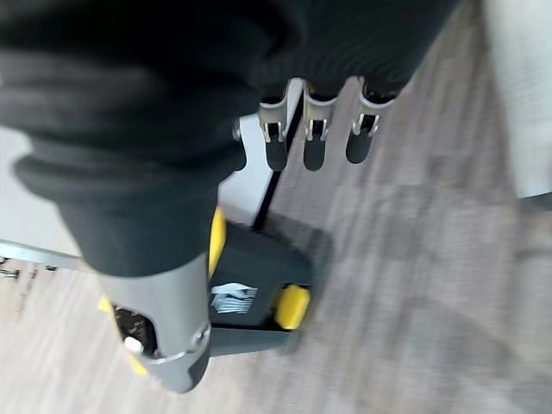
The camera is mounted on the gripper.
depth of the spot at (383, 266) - 66 cm
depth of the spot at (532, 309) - 48 cm
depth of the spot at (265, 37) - 6 cm
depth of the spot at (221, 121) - 6 cm
